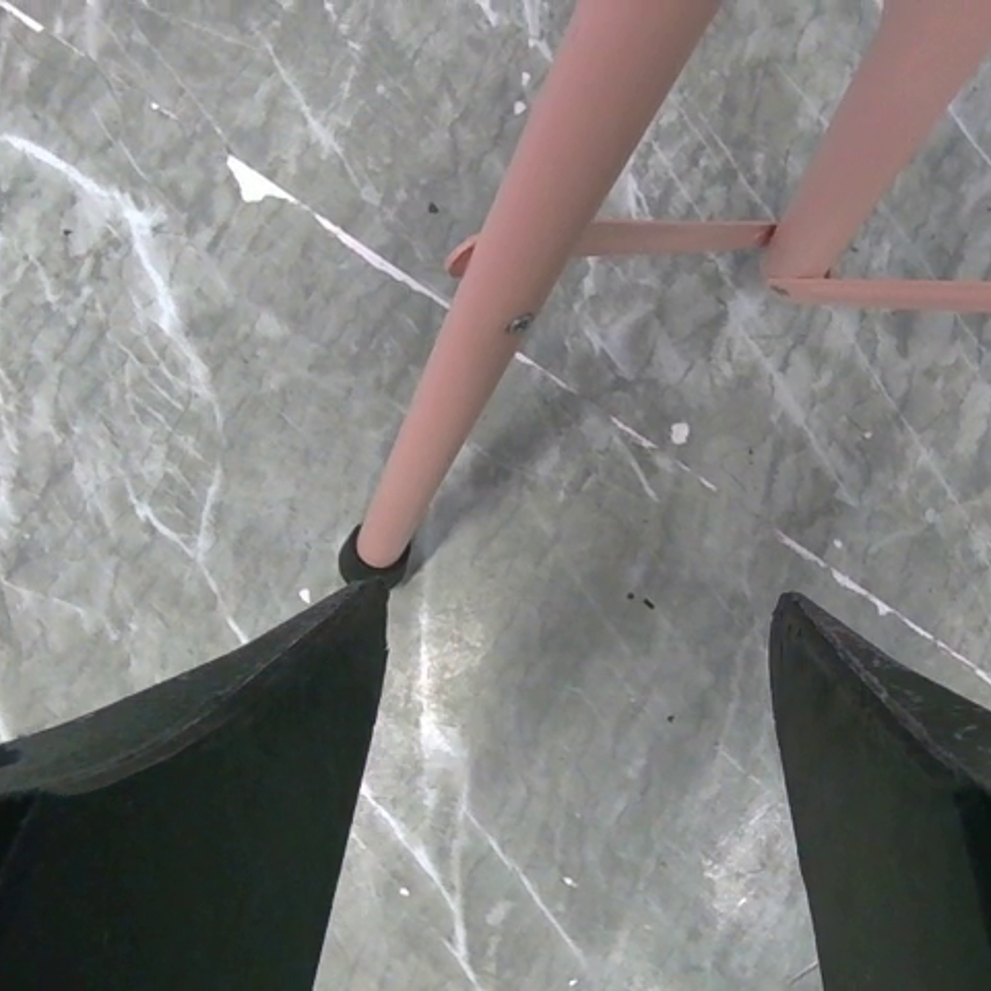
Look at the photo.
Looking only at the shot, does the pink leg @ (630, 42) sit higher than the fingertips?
Yes.
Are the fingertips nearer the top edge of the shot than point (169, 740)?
Yes.
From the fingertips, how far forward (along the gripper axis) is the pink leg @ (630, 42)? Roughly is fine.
Approximately 2 cm.
